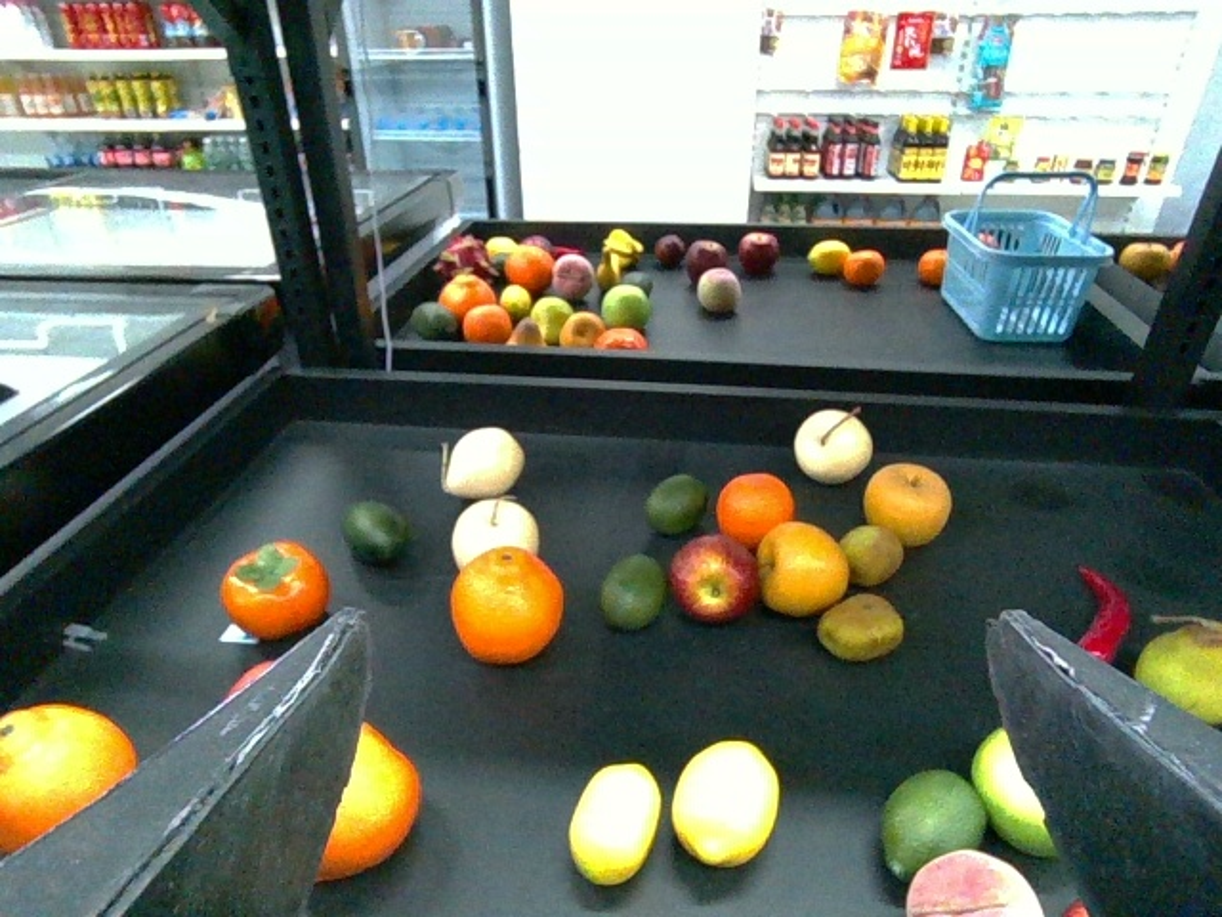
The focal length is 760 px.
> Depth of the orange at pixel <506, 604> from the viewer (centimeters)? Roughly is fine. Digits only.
63
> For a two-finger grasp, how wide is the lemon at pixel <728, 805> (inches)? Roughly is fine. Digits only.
3
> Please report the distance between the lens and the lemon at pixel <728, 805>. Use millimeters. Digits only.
498
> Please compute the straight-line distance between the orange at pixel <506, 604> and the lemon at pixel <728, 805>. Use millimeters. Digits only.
236
